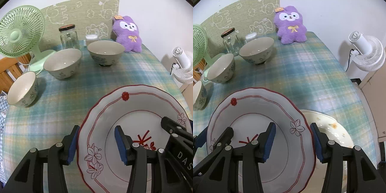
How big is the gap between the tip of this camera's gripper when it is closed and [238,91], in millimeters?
101

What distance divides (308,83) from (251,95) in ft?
0.571

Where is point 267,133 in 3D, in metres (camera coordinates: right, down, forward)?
(-0.023, 0.039, 0.090)

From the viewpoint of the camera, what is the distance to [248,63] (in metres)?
0.323

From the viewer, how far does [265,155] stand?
6.4 centimetres

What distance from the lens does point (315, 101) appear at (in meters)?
0.230

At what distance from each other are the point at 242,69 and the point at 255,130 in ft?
0.905

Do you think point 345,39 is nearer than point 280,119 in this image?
No

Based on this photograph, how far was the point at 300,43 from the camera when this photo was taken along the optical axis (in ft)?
1.215

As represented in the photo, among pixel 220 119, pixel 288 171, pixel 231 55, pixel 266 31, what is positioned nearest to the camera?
pixel 288 171

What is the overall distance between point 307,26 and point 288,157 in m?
0.604

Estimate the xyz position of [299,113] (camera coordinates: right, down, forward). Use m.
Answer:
(0.011, 0.019, 0.103)

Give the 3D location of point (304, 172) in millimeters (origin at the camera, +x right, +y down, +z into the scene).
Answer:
(15, 82, 73)

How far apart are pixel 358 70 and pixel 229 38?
4.208 feet

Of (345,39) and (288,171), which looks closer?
(288,171)

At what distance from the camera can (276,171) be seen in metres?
0.094

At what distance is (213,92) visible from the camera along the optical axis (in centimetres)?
27.5

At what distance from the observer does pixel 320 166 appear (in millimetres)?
132

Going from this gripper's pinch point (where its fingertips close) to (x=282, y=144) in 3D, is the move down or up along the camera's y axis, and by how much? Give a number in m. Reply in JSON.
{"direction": "down", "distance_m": 0.021}

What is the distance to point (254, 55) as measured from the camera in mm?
235

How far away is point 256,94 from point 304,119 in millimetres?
75

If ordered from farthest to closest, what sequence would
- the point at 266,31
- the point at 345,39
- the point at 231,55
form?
the point at 345,39, the point at 266,31, the point at 231,55

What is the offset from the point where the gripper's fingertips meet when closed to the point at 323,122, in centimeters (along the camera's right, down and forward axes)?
(5.7, 0.4, 2.8)

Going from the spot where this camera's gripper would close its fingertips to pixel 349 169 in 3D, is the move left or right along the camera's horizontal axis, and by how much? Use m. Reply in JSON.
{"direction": "right", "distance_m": 0.046}

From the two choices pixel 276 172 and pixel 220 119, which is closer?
pixel 276 172

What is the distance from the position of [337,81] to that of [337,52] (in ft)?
1.799

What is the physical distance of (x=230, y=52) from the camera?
0.340 meters
